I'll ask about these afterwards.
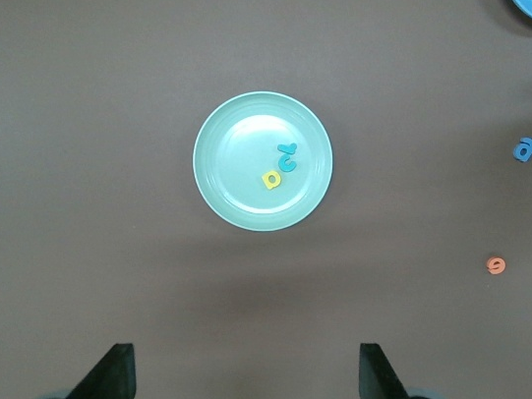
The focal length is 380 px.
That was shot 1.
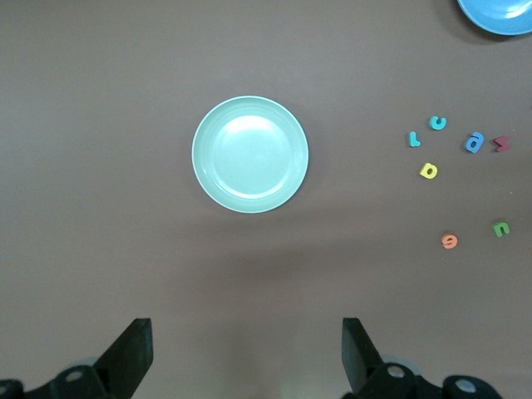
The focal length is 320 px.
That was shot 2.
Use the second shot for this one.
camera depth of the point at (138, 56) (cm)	54.2
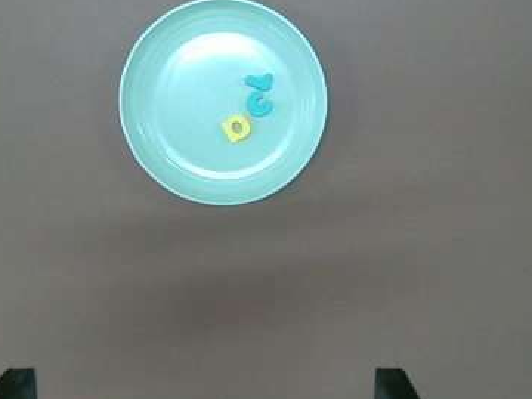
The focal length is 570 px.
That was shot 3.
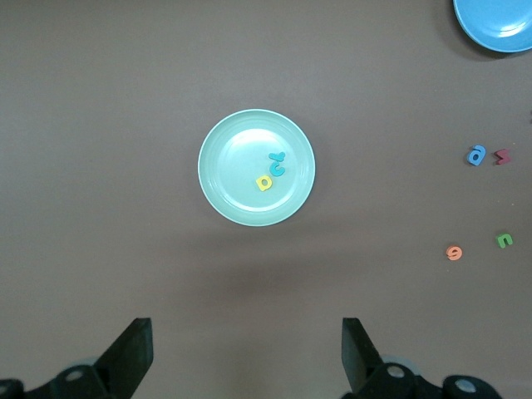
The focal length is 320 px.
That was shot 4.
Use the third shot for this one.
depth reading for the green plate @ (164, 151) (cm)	56.0
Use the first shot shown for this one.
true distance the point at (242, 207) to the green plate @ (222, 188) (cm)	4.2
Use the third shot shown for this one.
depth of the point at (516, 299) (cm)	61.8
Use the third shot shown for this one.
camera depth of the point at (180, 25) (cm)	53.2
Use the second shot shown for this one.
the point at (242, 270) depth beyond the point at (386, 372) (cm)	50.5
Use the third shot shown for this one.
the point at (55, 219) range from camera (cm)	57.9
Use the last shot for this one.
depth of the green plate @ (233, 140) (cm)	55.4
